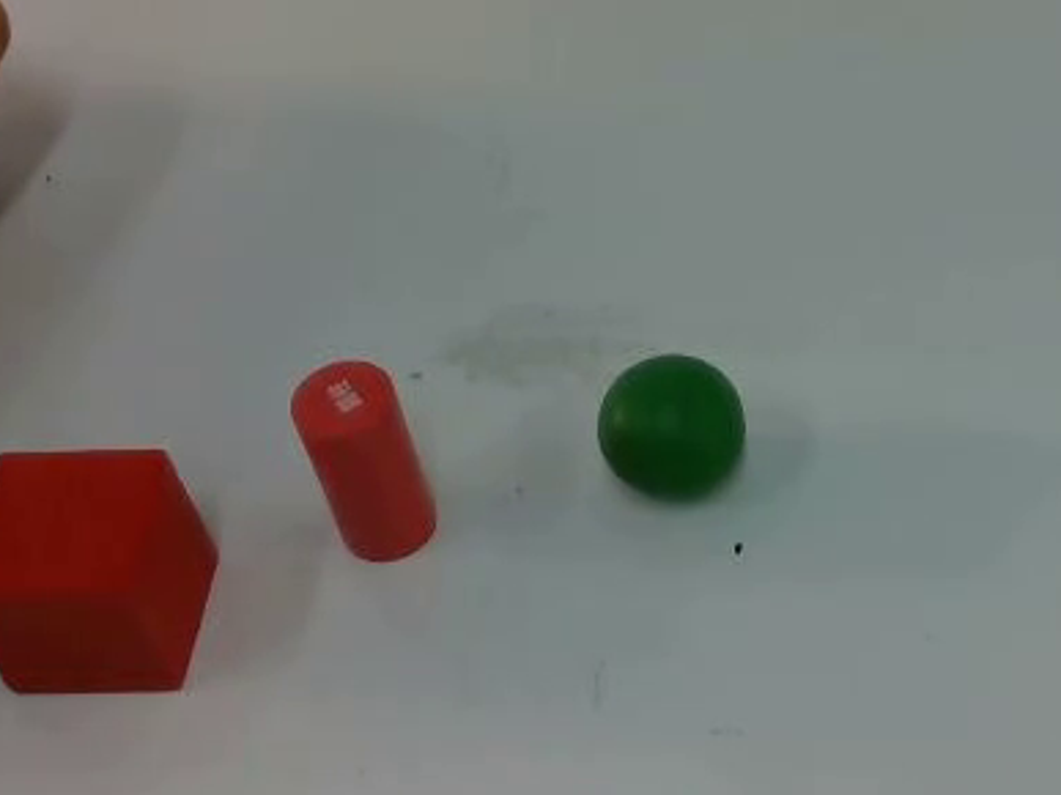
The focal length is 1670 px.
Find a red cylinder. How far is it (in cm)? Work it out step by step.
Pixel: (349, 418)
Endpoints: (318, 476), (412, 444)
Span in pixels = √((412 − 318)² + (476 − 444)²) = 99 px
Physical span ≈ 2.8 cm
Distance from the camera = focal length × physical span ÷ span in pixels = 1670 × 2.8 ÷ 99 = 47.2 cm
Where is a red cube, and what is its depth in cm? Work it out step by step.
Pixel: (86, 557)
Endpoints: (80, 453), (80, 689)
Span in pixels = 689 − 453 = 236 px
Physical span ≈ 6.6 cm
Distance from the camera = focal length × physical span ÷ span in pixels = 1670 × 6.6 ÷ 236 = 46.7 cm
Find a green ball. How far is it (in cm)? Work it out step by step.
Pixel: (673, 412)
Endpoints: (599, 426), (744, 426)
Span in pixels = 744 − 599 = 145 px
Physical span ≈ 4.4 cm
Distance from the camera = focal length × physical span ÷ span in pixels = 1670 × 4.4 ÷ 145 = 50.7 cm
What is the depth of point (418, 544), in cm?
50.8
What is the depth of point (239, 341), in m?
0.57
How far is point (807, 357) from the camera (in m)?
0.56
